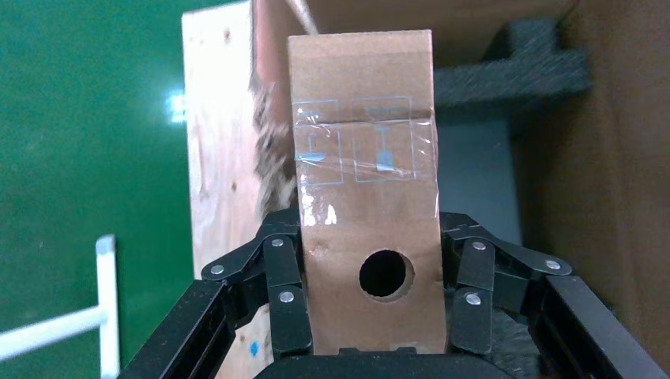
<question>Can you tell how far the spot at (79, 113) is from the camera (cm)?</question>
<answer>120.1cm or so.</answer>
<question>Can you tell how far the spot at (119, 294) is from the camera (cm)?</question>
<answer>114.5cm or so.</answer>
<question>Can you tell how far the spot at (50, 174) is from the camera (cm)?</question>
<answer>121.3cm or so.</answer>
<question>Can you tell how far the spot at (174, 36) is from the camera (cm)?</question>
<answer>115.9cm or so.</answer>
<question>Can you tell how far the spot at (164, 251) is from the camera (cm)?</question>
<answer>112.7cm or so.</answer>
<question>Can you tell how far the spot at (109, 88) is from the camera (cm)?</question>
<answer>118.7cm or so.</answer>
